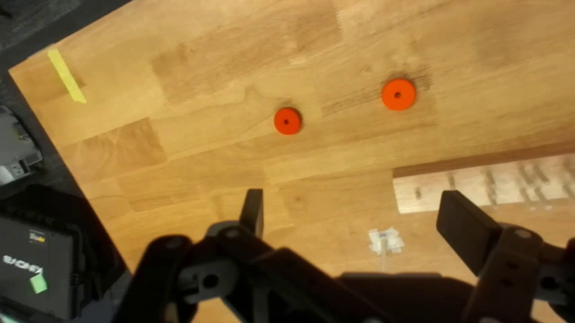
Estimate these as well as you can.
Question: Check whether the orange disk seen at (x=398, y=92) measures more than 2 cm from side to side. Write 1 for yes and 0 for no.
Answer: 1

